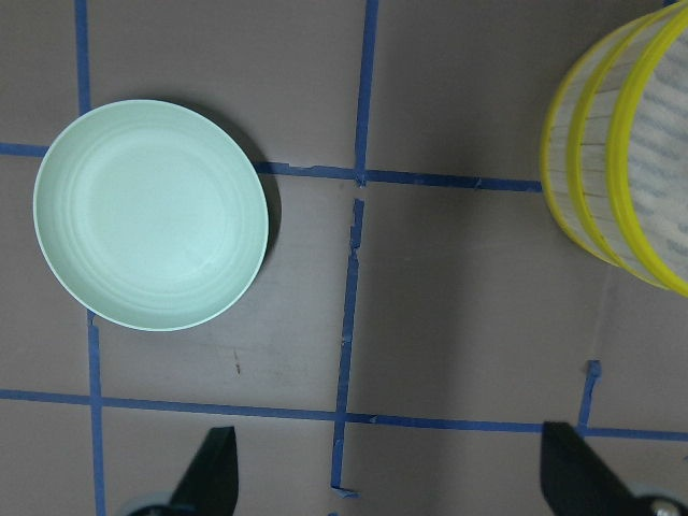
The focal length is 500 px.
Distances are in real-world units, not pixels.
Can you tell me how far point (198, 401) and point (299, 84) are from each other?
1.046ft

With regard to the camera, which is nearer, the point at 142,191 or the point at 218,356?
the point at 142,191

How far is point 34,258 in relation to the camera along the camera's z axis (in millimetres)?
464

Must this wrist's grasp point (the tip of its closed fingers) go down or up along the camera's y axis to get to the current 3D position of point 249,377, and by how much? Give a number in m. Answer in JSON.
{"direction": "down", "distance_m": 0.059}

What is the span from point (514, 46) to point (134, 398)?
18.94 inches

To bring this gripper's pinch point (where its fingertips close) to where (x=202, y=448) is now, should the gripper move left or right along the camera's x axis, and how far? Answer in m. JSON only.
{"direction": "left", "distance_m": 0.051}

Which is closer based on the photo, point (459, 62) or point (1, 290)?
point (459, 62)

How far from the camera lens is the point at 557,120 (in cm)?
41.0

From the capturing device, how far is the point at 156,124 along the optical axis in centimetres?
42.5

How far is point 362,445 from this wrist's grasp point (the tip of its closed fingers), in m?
0.371

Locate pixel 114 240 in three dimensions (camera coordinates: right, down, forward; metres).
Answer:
(-0.213, -0.018, 0.456)

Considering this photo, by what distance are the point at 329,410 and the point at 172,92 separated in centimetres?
33.0

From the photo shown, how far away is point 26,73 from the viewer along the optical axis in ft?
1.402

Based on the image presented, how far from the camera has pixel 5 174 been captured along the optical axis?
447mm

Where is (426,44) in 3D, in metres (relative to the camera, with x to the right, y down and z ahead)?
(0.067, -0.182, 0.422)

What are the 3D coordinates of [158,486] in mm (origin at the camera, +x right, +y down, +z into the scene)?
(-196, 236, 519)

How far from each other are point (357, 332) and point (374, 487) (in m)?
0.172

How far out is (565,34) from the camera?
41.9cm

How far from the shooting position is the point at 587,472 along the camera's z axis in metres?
0.119

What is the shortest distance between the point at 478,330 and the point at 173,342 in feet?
0.968

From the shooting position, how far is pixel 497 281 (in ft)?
1.537

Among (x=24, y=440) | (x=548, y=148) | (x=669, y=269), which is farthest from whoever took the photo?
(x=24, y=440)

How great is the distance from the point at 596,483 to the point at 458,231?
355mm

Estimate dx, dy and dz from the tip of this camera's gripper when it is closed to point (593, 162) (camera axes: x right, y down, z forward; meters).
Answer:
(0.160, -0.125, 0.188)

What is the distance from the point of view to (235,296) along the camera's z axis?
1.459 ft

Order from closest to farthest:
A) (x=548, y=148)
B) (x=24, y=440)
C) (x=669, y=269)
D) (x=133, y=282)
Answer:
(x=669, y=269) < (x=548, y=148) < (x=133, y=282) < (x=24, y=440)
